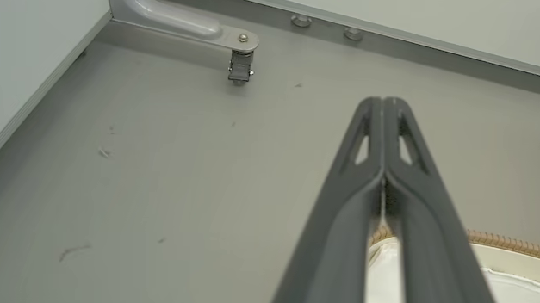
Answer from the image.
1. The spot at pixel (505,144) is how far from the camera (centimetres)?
approx. 68.0 cm
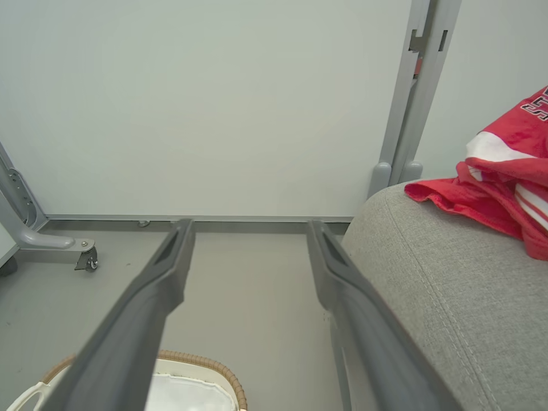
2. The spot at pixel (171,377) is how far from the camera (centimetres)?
approx. 40.6 cm
